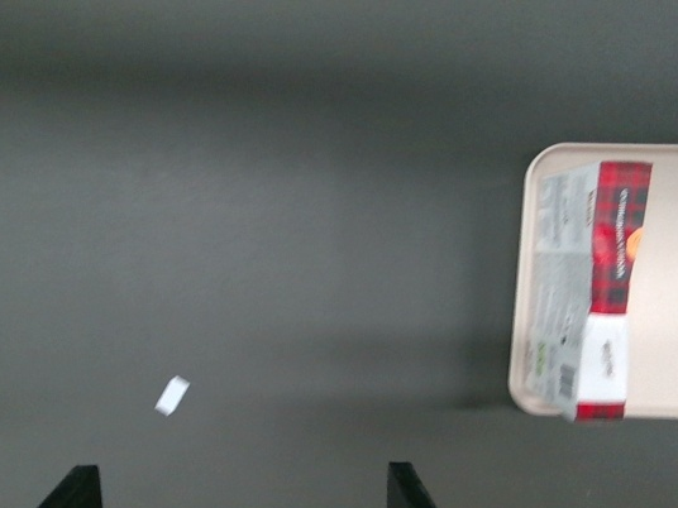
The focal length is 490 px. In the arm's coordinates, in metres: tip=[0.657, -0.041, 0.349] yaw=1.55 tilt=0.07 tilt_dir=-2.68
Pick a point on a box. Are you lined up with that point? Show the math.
Box: pixel (604, 277)
Where the gripper would land: (274, 327)
Gap right in the picture: about 0.263 m
Gap up in the picture: about 0.051 m
Picture right, in the arm's axes = (cos(yaw), sin(yaw)) = (cos(1.55), sin(1.55)) = (0.021, 1.000)
Picture up, in the arm's axes = (-sin(yaw), cos(yaw)) = (-1.000, 0.021)
Move = gap right * picture right + gap up * picture up = 0.263 * (0.021, 1.000) + 0.051 * (-1.000, 0.021) = (-0.045, 0.264) m
New position = tip + move = (0.657, -0.041) + (-0.045, 0.264) = (0.612, 0.223) m
Length of the move = sqrt((-0.045)^2 + 0.264^2) = 0.268 m
Lined up (within 0.02 m)? 0.268 >= 0.02, so no
